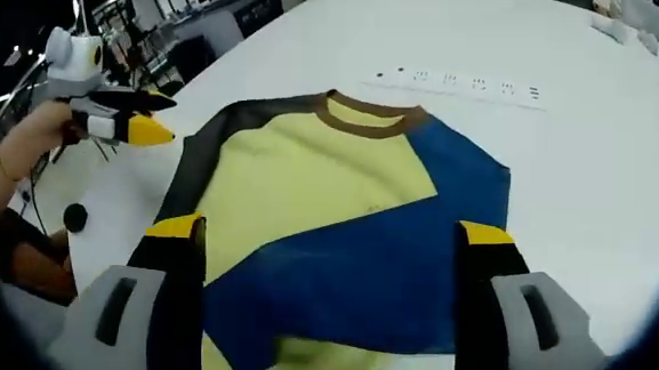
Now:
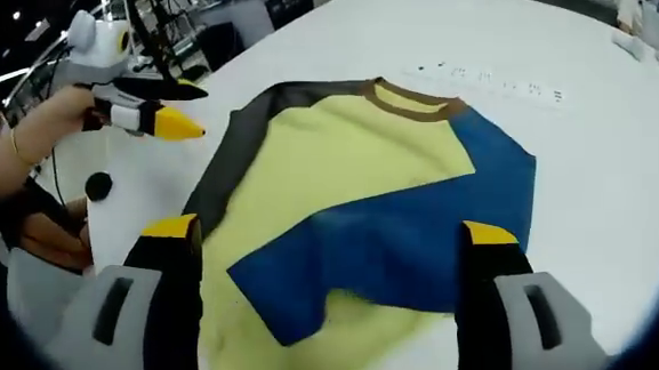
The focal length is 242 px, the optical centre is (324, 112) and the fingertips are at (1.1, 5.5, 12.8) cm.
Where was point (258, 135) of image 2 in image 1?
[210, 162]
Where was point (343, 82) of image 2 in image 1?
[296, 98]
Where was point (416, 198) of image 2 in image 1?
[370, 226]
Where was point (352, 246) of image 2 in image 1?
[302, 281]
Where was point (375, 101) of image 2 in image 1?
[327, 117]
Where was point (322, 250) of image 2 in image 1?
[271, 287]
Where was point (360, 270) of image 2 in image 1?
[310, 306]
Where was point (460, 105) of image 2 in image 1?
[421, 115]
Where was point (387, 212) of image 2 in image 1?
[339, 244]
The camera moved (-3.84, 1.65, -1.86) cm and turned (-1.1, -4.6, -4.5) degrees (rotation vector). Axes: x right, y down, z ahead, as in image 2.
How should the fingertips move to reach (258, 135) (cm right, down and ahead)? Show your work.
Match in image 1: (210, 162)
Lens distortion: too large to triangulate
Depth ≈ 31.1 cm
Right of the camera ≈ -8.7 cm
Down from the camera ≈ 3.0 cm
Offset = (right, down, depth) − fingertips = (-8.7, 3.0, 31.1) − (1.1, 5.5, 12.8) = (-9.8, -2.5, 18.3) cm
Between the fingers? no
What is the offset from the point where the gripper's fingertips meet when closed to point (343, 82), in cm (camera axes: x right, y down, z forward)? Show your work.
Match in image 1: (296, 98)
Lens distortion: small
Corrected for the turn = (296, 98) rotated by (1.1, 4.6, 4.5) degrees = (317, 92)
Shift in x = 317 − 343 = -26 px
Pixels from centre = 317 − 324 = -7 px
Depth = (focal length × move right − pixels from centre × move ahead) ÷ shift = (242 × (-3.84) − (-7) × (-1.86)) ÷ (-26) = (-929.28 − 13.02) ÷ (-26) = -942.3 ÷ (-26) = 36.2 cm
Right of the camera = (x − centre x) × depth ÷ focal length = (343 − 324) × 36.2 ÷ 242 = 2.8 cm
Down from the camera = (y − centre y) × depth ÷ focal length = (82 − 112) × 36.2 ÷ 242 = -4.5 cm
Offset = (right, down, depth) − fingertips = (2.8, -4.5, 36.2) − (1.1, 5.5, 12.8) = (1.7, -10.0, 23.4) cm
Between the fingers? no
